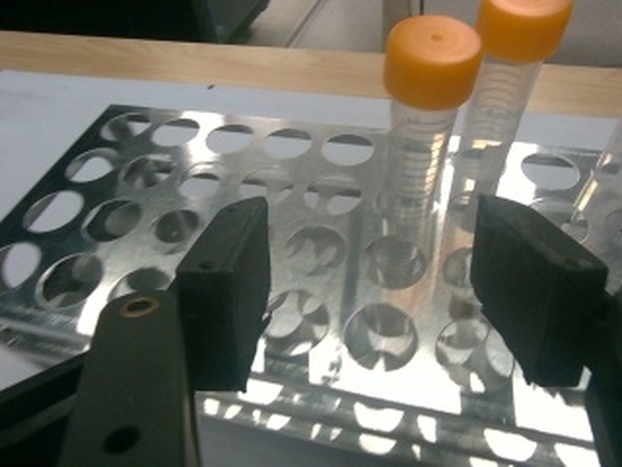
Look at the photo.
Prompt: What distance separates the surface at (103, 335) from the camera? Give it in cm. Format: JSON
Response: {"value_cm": 6.5}

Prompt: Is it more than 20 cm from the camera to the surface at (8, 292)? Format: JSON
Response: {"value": false}

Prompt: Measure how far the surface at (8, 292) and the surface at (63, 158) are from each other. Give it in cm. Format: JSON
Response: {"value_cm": 6.0}

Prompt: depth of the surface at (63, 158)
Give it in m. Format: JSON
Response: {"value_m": 0.168}

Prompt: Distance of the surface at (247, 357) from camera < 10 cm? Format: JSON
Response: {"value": true}

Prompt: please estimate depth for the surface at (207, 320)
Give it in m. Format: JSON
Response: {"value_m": 0.075}

